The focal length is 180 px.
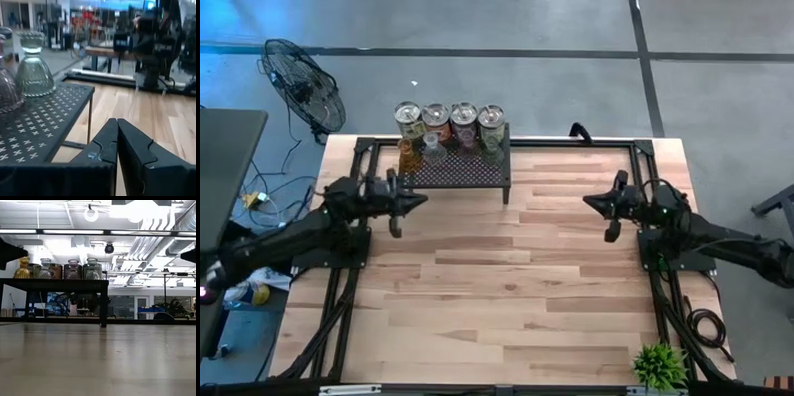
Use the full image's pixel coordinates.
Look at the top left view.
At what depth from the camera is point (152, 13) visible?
52.9 centimetres

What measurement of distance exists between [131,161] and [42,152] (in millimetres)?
106

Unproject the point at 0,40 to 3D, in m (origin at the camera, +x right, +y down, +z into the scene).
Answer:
(-0.123, -0.072, 0.224)

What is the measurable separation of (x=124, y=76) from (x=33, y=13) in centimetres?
335.7

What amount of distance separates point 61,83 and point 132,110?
0.953 ft

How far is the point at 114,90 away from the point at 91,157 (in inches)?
24.91

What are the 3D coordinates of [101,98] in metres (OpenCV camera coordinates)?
(0.011, 0.001, 0.608)

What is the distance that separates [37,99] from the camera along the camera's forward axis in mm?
250

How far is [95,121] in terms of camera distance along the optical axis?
18.36 inches

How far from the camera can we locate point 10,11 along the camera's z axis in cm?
342.4

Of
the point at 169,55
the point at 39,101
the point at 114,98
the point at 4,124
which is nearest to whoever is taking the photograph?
the point at 4,124

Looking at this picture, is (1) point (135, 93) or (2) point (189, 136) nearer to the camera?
(2) point (189, 136)

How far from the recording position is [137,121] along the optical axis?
19.15 inches

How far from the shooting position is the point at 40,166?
3.5 centimetres

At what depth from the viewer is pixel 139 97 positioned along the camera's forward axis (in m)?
0.65

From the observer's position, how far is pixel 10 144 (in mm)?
160

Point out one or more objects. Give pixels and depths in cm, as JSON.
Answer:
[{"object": "flat black crossbar", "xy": [34, 179], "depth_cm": 3.5}]

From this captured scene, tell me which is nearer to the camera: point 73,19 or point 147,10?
point 147,10
